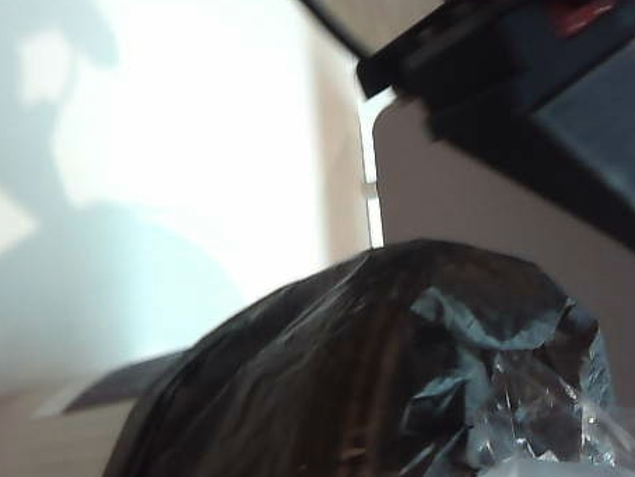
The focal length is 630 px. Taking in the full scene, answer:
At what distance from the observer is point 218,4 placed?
0.621 metres

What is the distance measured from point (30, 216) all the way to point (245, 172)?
9.37 inches

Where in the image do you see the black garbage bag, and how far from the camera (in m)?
(358,428), 0.147 m

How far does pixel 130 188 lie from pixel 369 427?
357mm

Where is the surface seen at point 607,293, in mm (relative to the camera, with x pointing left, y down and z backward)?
(-268, 51, -600)

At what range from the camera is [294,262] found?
626 millimetres

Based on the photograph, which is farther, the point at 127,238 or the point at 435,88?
the point at 127,238

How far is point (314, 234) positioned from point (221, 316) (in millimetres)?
187

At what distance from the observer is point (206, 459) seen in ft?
0.556

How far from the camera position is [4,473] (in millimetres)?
250

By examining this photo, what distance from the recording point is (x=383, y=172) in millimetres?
777

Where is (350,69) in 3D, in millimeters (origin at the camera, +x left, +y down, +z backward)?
(-43, -225, -856)

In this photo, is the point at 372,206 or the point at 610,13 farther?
the point at 372,206

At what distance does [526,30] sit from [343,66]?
28.86 inches

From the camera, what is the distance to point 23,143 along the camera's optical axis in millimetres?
394

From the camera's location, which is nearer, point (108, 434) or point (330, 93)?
point (108, 434)

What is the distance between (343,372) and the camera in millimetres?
160

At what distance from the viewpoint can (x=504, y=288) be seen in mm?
220
